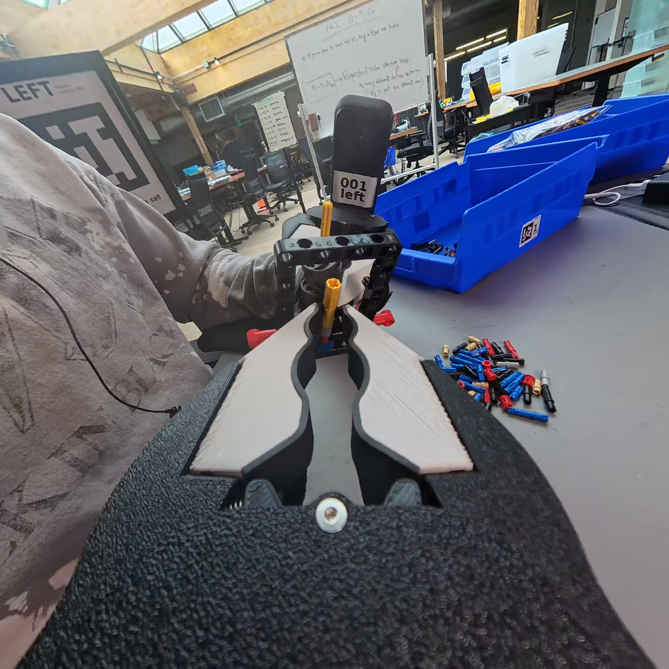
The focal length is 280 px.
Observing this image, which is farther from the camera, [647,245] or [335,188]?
[647,245]

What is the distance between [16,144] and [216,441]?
38.4cm

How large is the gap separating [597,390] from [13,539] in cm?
39.3

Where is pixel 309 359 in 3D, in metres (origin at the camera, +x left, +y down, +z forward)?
(0.009, 0.009, 0.104)

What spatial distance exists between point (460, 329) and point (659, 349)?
5.65 inches

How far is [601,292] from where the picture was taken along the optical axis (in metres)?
0.284

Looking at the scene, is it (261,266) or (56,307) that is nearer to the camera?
(56,307)

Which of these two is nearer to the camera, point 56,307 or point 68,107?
point 56,307

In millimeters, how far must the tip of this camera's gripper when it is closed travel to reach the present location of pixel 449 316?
215

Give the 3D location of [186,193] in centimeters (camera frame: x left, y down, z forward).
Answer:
(169.3, -161.3, 322.0)

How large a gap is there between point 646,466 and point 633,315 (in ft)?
0.506

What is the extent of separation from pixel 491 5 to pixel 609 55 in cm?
216.3

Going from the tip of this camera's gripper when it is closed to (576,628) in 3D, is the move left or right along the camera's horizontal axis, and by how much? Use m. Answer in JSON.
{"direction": "right", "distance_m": 0.034}

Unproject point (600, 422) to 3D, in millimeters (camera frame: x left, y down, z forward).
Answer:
(-176, 58, 186)

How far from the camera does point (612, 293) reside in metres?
0.277

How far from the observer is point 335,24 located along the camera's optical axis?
5.945 ft

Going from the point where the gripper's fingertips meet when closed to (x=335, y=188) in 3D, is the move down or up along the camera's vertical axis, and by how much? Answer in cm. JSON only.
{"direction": "up", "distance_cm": 12.0}

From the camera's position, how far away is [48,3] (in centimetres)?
417.0

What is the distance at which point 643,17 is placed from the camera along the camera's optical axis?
12.187ft

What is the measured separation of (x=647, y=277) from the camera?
282mm

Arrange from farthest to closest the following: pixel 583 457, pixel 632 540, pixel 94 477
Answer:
pixel 94 477 → pixel 583 457 → pixel 632 540

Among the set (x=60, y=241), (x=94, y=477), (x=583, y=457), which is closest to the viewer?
(x=583, y=457)

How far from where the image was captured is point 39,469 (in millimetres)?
185

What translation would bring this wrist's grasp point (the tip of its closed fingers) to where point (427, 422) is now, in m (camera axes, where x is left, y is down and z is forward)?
(-0.024, 0.038, -0.078)

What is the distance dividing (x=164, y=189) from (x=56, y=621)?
32.45 inches

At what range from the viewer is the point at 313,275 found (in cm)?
14.0

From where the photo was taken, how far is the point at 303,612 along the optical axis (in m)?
0.041
